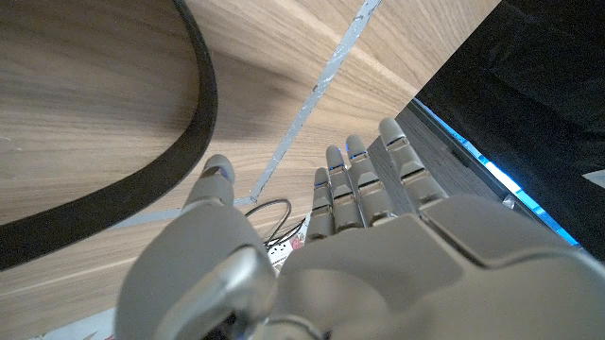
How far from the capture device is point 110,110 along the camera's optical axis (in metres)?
0.144

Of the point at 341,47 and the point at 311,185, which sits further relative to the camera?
the point at 311,185

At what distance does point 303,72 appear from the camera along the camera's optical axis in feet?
0.655

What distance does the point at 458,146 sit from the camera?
127.9cm

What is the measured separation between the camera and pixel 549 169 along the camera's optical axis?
92.3 cm

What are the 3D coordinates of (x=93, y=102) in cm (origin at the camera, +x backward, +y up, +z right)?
(-13.6, 4.6, -13.6)

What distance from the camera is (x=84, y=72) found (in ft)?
0.403

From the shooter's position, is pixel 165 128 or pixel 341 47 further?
pixel 341 47

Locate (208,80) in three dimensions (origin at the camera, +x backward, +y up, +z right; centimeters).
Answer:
(-14.4, 6.3, -6.5)

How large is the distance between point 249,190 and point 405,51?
0.263 m

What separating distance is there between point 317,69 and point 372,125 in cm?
18.2

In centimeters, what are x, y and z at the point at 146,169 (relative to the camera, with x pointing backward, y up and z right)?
(-19.1, 0.8, -14.2)

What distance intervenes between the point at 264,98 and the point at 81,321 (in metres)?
0.459

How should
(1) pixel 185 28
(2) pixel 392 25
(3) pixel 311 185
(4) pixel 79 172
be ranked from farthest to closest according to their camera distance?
1. (3) pixel 311 185
2. (2) pixel 392 25
3. (4) pixel 79 172
4. (1) pixel 185 28

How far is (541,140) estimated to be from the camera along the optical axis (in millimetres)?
859

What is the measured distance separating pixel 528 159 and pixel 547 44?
539 mm

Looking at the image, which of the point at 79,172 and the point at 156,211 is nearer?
the point at 79,172

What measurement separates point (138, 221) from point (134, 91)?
6.31 inches

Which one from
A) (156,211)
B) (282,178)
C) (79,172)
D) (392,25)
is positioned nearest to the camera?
(79,172)

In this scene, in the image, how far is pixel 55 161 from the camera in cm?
15.1

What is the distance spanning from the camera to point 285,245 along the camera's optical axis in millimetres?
541

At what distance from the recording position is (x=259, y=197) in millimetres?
346
